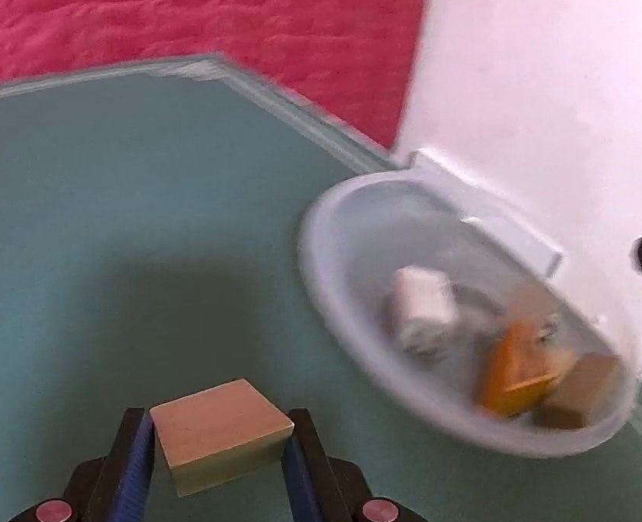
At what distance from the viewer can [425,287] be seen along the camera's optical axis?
27.3 cm

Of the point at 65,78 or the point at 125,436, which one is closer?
the point at 125,436

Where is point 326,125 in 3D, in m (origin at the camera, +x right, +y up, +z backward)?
(0.009, 0.140, -0.481)

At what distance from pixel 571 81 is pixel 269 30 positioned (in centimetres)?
53.5

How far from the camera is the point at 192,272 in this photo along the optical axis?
0.268 m

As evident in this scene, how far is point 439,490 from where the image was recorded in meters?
0.198

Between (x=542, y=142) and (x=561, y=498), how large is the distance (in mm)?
762

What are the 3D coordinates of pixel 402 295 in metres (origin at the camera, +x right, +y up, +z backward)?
(0.046, -0.018, -0.262)

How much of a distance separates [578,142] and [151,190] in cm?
75.6

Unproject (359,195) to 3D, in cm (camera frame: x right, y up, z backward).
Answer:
(2.6, 4.3, -31.8)

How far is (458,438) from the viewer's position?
8.75 inches

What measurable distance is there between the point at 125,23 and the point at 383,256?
483 mm

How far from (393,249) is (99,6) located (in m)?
0.487

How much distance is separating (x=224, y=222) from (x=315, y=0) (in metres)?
0.571

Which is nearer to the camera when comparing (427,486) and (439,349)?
(427,486)

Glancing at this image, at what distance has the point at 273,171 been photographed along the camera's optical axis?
15.00 inches

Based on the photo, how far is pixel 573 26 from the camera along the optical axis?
688mm

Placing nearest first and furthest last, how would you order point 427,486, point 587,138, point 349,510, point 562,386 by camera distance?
point 349,510 → point 427,486 → point 562,386 → point 587,138

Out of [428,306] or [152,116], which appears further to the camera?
[152,116]

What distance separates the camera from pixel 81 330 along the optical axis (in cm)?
21.7

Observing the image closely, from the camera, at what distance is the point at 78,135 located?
1.221 ft

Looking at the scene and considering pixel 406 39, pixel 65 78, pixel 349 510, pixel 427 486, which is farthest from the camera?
pixel 406 39

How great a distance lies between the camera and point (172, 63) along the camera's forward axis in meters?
0.560
